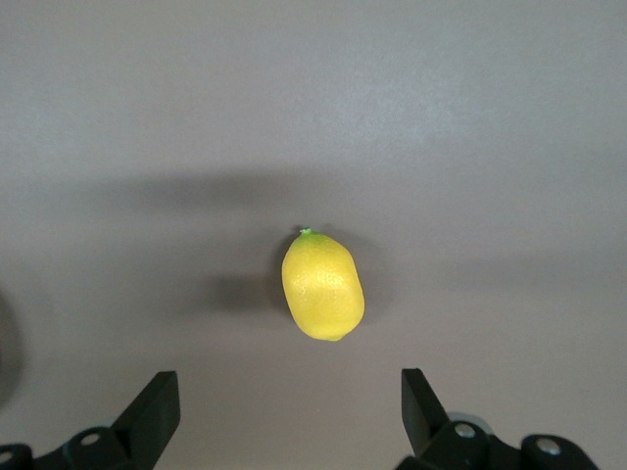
[request] Say whether the oval yellow lemon @ <322, 284> sits closer to the lens than the spot at pixel <241, 356> does. Write 1 for yes and 0 for no.
[reply] 1
[request] distance camera the spot at pixel <280, 446>
(in meters) Just the number.
[reply] 0.378
[request] the depth at the spot at pixel <573, 289>? (in meters) Just the number.
[reply] 0.334
[request] I need to know if the spot at pixel <374, 131> is closer than 0.2 m to the camera. Write 1 for yes and 0 for no.
[reply] 0
